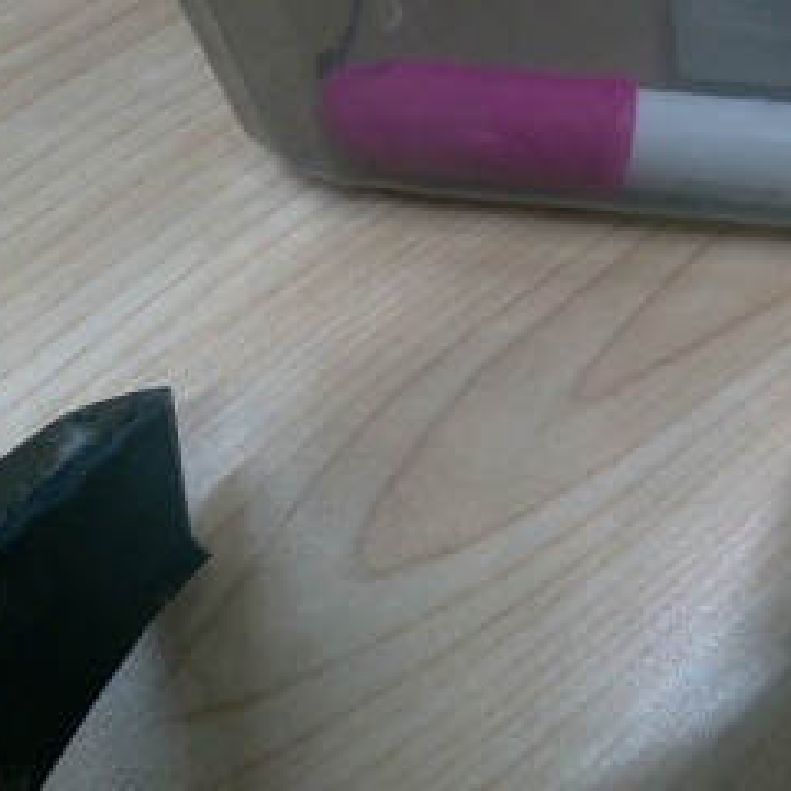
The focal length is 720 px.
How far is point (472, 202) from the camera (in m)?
0.123
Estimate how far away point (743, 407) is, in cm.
10.8
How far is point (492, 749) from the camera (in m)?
0.089
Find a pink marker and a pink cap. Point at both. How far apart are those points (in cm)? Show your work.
Pink marker: pixel (588, 136), depth ~ 10.4 cm
Pink cap: pixel (426, 120), depth ~ 10.5 cm
Difference across the image ~ 2.4 cm
Depth difference = 10.5 - 10.4 = 0.1 cm
Total distance = sqrt(difference across the image**2 + depth difference**2) = sqrt(2.4**2 + 0.1**2) = 2.4 cm
